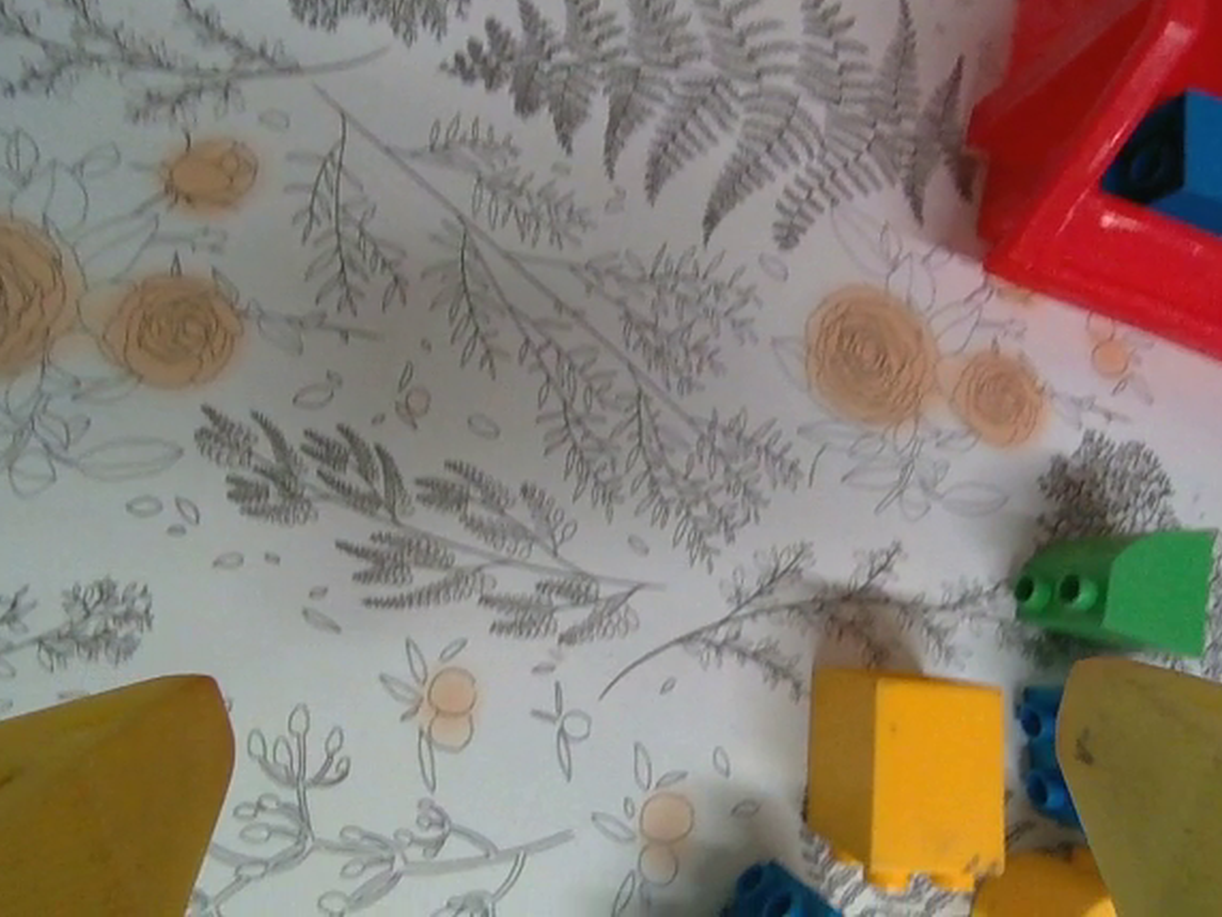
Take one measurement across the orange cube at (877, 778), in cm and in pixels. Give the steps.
Real span ≈ 4.3 cm
Opposite edges: (809, 775), (1005, 784)
Span in pixels = √((1005 − 809)² + (784 − 775)²) = 196 px
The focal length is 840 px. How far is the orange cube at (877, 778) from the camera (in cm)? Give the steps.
Depth = focal length × real span / span in pixels = 840 × 4.3 / 196 = 18.4 cm
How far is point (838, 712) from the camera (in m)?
0.19
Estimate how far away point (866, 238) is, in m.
0.24
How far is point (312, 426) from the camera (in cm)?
19.3
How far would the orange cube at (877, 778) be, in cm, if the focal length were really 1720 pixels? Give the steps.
Depth = focal length × real span / span in pixels = 1720 × 4.3 / 196 = 37.7 cm
